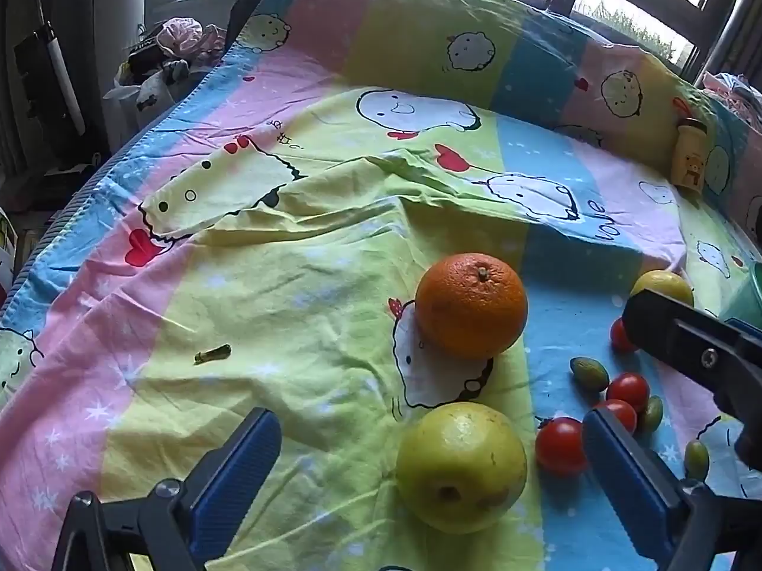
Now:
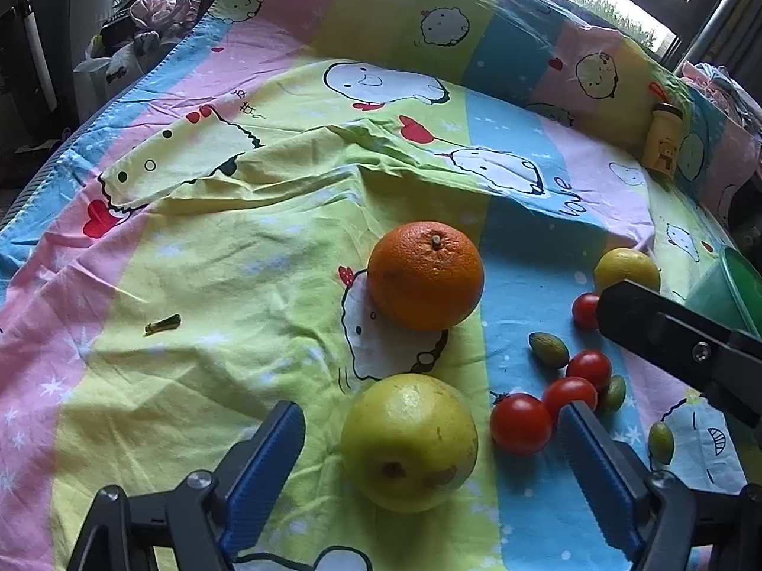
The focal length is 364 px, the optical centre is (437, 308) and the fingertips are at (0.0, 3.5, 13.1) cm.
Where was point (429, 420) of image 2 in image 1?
[484, 446]
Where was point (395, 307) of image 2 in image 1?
[444, 336]
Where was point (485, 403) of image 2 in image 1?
[530, 427]
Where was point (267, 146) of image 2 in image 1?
[307, 178]
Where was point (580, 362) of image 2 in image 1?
[620, 384]
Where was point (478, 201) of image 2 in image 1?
[517, 229]
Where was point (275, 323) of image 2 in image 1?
[328, 355]
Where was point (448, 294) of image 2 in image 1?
[494, 324]
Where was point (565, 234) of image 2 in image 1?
[602, 259]
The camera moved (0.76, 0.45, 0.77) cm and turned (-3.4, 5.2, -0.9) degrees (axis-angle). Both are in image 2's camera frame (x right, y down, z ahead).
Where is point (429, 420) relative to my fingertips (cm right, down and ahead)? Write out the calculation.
In image 1: (484, 446)
Lens distortion: too large to triangulate
Depth: about 12.2 cm
Right of the camera = (x - centre x) * depth / focal length = (429 - 437) * 12.2 / 364 = -0.3 cm
Down from the camera = (y - centre y) * depth / focal length = (420 - 308) * 12.2 / 364 = 3.8 cm
From the fingertips = (right, down, depth) - fingertips = (-0.3, 3.8, 12.2) - (0.0, 3.5, 13.1) = (-0.3, 0.3, -0.9) cm
Would closing now pinch that exact spot? yes
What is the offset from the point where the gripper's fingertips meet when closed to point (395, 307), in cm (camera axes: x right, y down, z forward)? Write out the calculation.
In image 1: (444, 336)
Lens distortion: small
Corrected for the turn = (444, 336) rotated by (3.4, -5.2, 0.9) degrees = (411, 314)
Parallax in x = 411 - 395 = 16 px
Pixels from centre = 411 - 437 = -26 px
Depth = (focal length * move right - pixels from centre * move ahead) / parallax = (364 * 0.76 - (-26) * 0.77) / 16 = (276.64 - (-20.02)) / 16 = 296.66 / 16 = 18.5 cm
Right of the camera = (x - centre x) * depth / focal length = (395 - 437) * 18.5 / 364 = -2.1 cm
Down from the camera = (y - centre y) * depth / focal length = (307 - 308) * 18.5 / 364 = -0.1 cm
From the fingertips = (right, down, depth) - fingertips = (-2.1, -0.1, 18.5) - (0.0, 3.5, 13.1) = (-2.1, -3.6, 5.4) cm
Would closing now pinch that exact spot? no
